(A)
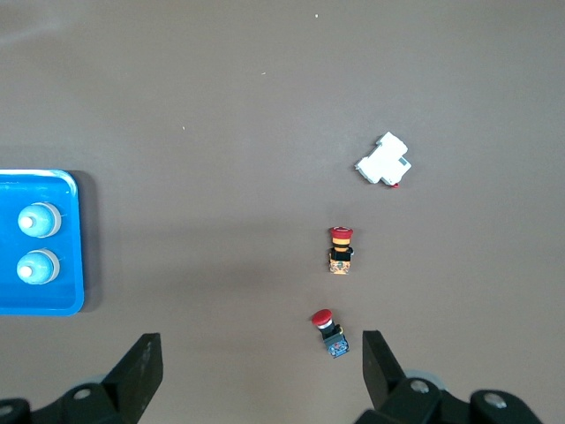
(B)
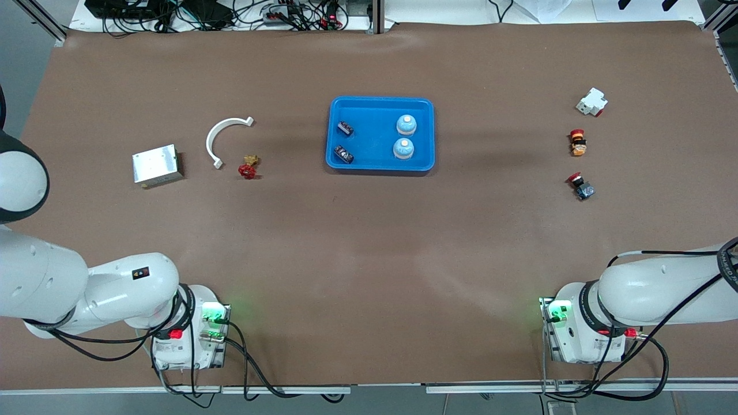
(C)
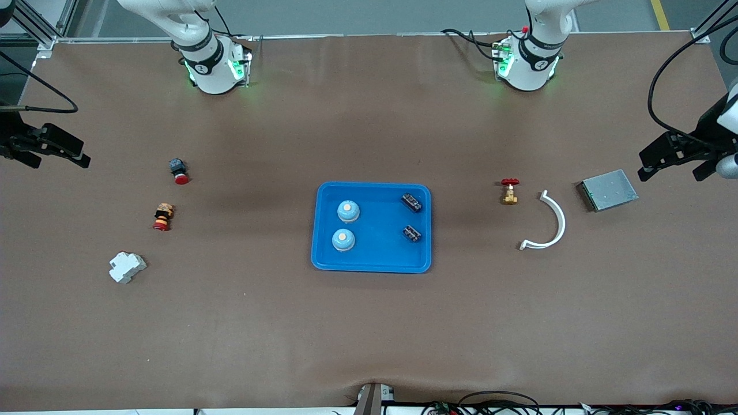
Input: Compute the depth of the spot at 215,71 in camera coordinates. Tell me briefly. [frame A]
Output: Somewhere near 585 millimetres.
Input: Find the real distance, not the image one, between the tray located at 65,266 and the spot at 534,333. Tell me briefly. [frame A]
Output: Looks like 859 millimetres.
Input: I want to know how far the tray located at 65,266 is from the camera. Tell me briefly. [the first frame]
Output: Estimated at 631 millimetres.
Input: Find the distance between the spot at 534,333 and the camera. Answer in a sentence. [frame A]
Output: The camera is 600 millimetres from the spot at 534,333.
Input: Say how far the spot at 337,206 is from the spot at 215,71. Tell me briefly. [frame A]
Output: Just about 314 millimetres.
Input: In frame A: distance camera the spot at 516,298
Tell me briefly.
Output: Around 596 millimetres.
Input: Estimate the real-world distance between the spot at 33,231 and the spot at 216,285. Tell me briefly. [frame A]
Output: 329 millimetres
